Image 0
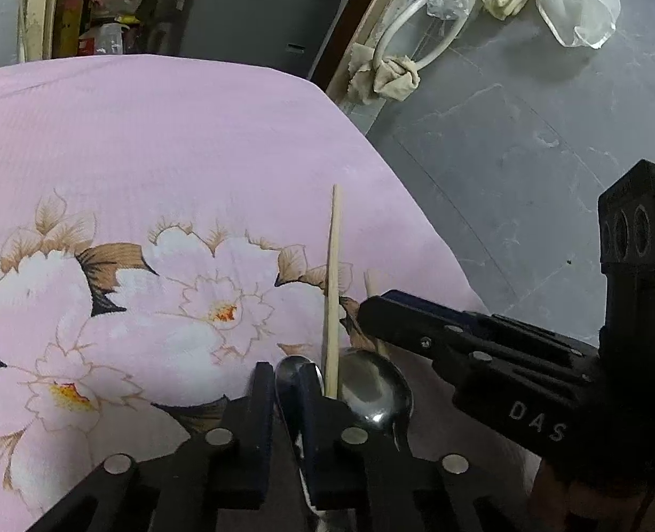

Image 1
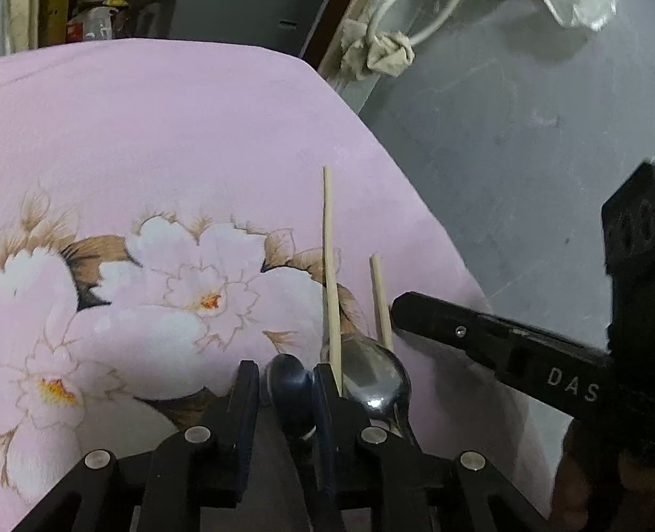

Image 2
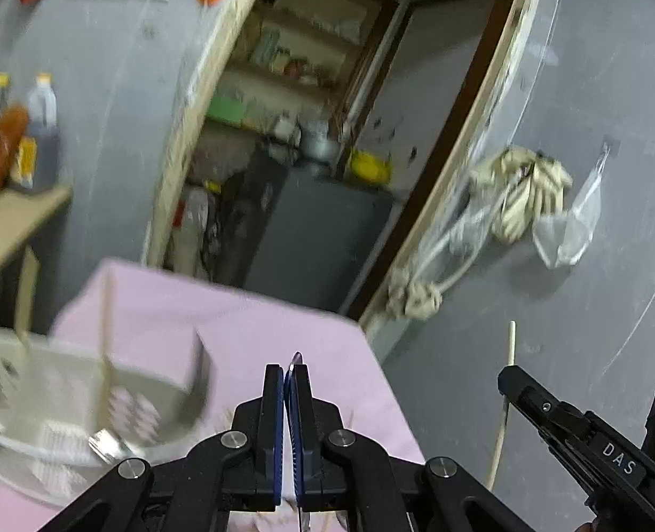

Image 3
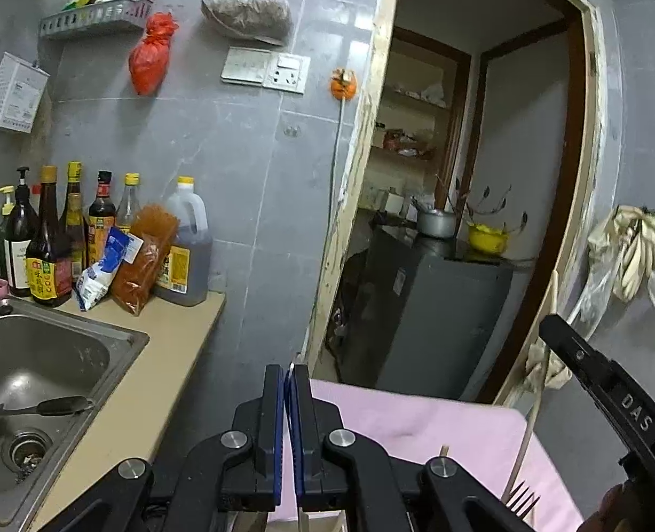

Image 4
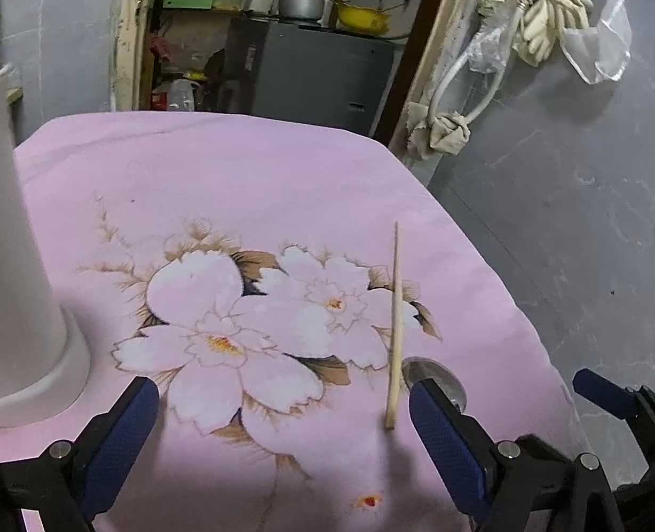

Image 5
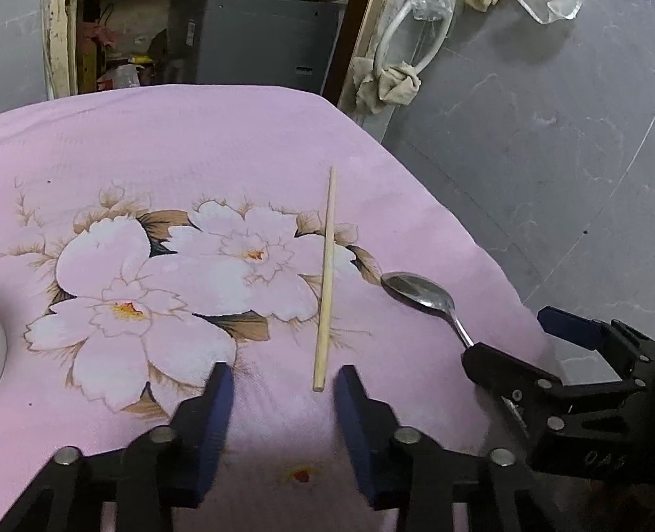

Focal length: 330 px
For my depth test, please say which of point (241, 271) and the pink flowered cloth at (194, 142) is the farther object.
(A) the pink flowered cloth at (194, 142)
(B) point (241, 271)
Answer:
A
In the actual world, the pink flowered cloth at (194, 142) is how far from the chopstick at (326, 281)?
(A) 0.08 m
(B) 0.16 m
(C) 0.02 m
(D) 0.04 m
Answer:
B
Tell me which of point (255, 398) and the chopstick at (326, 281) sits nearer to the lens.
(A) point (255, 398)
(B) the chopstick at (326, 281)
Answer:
A
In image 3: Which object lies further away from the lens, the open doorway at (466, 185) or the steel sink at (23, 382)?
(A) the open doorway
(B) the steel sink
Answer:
A
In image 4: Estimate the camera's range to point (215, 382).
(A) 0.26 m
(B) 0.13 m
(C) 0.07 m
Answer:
B
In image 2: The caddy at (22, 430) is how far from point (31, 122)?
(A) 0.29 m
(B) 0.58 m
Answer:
B
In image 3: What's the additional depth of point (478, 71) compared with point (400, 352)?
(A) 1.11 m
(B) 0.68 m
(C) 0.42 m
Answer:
C
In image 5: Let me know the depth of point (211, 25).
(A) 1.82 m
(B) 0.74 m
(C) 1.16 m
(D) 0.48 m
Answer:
B
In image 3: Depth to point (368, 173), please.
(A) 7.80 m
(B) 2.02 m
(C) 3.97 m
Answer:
B
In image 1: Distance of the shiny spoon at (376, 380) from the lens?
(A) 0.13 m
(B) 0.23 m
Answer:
A
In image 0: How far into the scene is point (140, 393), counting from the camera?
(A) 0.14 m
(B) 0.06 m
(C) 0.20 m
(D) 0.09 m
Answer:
D
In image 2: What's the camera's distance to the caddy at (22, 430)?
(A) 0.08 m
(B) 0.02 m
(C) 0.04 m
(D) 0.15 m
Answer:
D
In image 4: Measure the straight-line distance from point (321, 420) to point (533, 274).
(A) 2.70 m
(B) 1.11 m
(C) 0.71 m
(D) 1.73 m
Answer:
C
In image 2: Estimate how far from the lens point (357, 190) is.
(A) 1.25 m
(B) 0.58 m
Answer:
A
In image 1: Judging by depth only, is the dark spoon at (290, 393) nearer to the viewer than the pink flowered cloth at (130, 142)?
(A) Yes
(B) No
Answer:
A
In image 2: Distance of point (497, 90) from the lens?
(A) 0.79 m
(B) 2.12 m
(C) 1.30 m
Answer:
A
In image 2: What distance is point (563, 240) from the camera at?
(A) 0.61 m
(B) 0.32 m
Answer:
A
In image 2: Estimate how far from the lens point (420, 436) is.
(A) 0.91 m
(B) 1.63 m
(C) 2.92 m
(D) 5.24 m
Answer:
A
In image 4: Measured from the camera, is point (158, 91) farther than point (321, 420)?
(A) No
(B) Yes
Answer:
B
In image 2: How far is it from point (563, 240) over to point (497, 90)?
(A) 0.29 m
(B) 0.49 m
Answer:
B
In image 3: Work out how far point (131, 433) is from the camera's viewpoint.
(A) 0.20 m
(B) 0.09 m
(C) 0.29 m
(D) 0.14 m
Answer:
C
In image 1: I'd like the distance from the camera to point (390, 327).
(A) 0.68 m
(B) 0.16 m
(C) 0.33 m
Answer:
B
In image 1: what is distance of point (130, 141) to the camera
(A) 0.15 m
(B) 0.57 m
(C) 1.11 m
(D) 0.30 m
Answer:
A
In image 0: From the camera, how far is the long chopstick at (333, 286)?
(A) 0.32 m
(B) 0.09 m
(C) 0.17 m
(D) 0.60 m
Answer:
C
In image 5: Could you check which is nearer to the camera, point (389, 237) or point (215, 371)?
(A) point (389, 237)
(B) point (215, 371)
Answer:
B
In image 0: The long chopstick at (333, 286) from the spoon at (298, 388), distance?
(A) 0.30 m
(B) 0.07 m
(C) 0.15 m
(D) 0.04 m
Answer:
B
